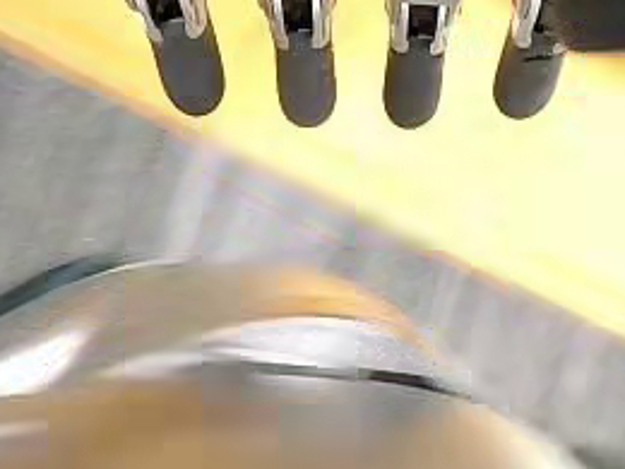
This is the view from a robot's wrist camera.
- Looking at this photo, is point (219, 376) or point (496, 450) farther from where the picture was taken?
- I think point (219, 376).
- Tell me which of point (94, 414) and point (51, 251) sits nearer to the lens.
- Point (94, 414) is closer to the camera.
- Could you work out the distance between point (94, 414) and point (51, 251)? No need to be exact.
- That's roughly 0.41 m.
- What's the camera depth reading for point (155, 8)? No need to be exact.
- Estimated at 0.15 m.
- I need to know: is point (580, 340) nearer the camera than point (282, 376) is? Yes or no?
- no
